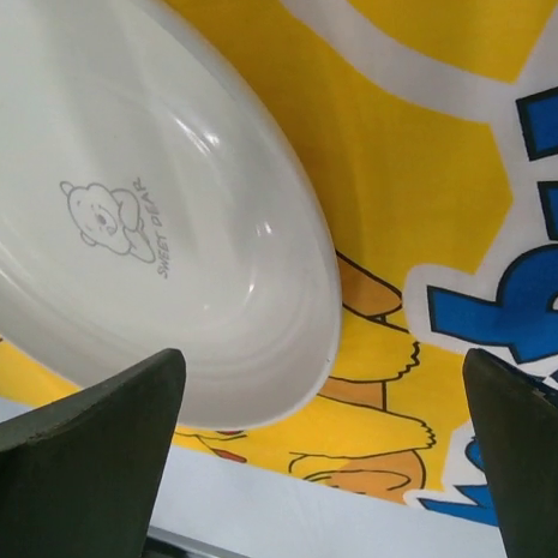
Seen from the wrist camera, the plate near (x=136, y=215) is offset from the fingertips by 2.8 inches to the left.
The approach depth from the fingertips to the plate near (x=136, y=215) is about 2.1 inches.
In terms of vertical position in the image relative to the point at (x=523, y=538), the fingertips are further up.
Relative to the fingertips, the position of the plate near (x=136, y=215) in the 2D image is higher.
